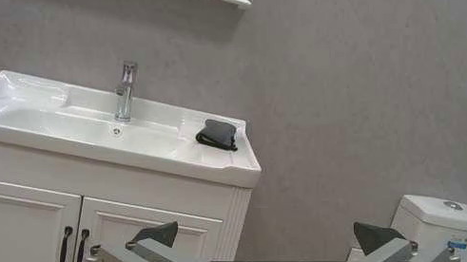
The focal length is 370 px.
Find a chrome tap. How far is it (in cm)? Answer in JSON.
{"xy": [129, 69], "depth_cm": 110.7}
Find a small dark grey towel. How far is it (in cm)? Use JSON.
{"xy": [218, 134], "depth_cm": 112.3}
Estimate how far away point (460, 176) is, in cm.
142.2
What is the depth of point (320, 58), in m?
1.254
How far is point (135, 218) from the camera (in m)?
0.858
